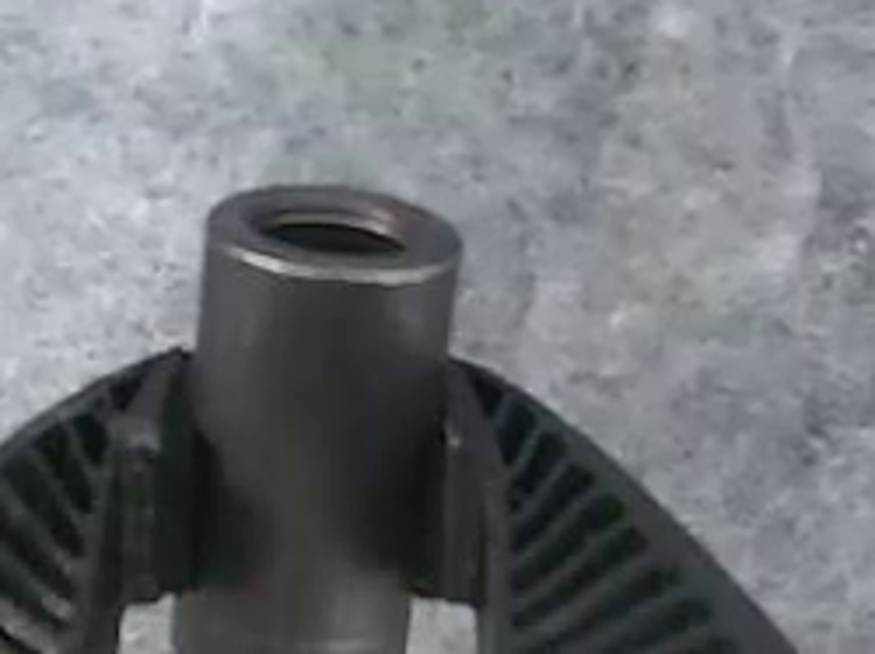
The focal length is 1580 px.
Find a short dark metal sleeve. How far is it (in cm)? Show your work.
Position in the image: (327, 299)
Edges: (201, 436), (424, 461)
Span in the image = √((424 - 201)² + (461 - 436)²) = 224 px
Real span ≈ 1.7 cm
Depth = focal length · real span / span in the image = 1580 · 1.7 / 224 = 12.0 cm
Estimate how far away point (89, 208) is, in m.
0.15
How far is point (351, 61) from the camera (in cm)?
14.8
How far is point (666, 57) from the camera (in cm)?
14.7
